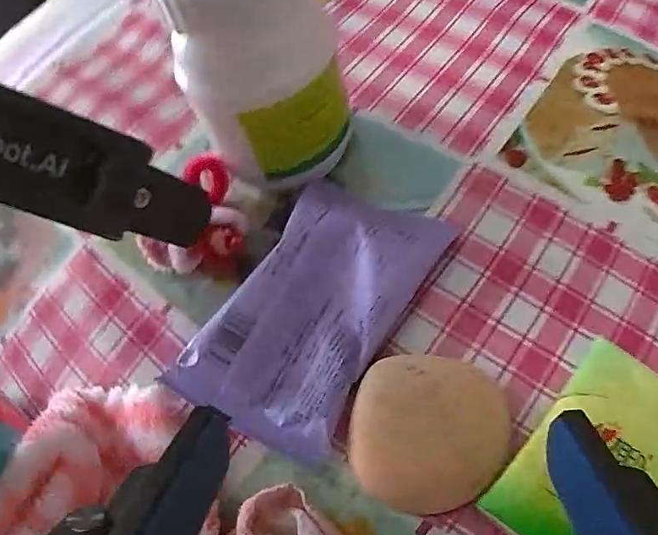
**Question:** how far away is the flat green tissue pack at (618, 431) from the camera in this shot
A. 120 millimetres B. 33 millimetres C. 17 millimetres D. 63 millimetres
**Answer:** A

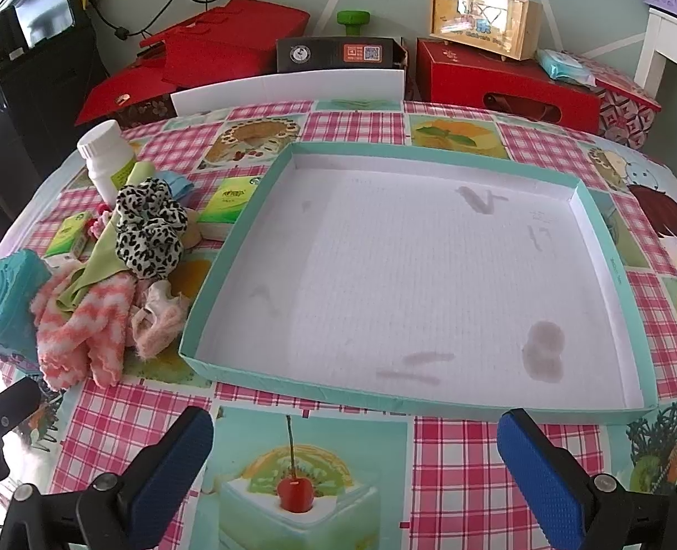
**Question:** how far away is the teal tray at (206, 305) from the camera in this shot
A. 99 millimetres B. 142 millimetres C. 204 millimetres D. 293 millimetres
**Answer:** C

